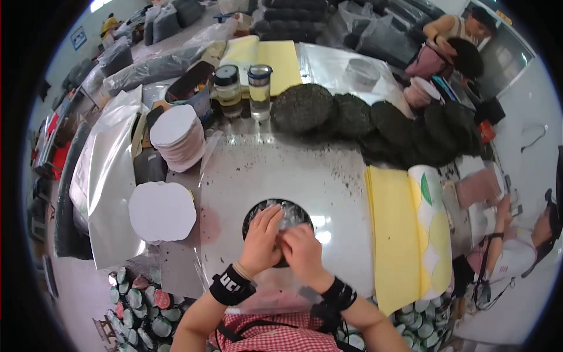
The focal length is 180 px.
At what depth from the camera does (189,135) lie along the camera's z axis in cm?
40.5

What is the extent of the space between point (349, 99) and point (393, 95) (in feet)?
1.168

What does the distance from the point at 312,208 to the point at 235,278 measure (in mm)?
281

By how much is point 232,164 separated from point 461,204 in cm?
95.1

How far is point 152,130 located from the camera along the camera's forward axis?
367mm

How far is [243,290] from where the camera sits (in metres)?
0.338

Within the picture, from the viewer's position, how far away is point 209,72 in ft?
1.512

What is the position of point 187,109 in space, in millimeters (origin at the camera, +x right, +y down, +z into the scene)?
(-309, -215, 400)

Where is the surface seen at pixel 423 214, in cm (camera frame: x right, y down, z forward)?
(43.6, 9.7, 50.3)

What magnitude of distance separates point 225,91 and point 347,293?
59.4 cm

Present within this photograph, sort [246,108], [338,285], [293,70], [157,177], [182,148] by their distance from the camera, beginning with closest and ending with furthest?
[338,285]
[182,148]
[157,177]
[246,108]
[293,70]

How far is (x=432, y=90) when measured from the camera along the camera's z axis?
0.648 m

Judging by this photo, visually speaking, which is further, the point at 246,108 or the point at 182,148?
the point at 246,108

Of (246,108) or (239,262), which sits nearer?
(239,262)

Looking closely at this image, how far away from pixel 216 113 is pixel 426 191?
816 millimetres

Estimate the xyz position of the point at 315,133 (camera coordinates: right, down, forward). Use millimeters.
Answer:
(53, -156, 516)

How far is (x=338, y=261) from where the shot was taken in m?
0.472

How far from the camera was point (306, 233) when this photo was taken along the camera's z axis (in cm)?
36.9

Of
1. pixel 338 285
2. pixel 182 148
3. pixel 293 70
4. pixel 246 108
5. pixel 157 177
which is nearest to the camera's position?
pixel 338 285

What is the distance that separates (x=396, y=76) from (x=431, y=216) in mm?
849

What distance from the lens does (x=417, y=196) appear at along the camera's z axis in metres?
0.523

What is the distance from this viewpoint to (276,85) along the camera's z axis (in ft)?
1.947

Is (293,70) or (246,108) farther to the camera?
(293,70)
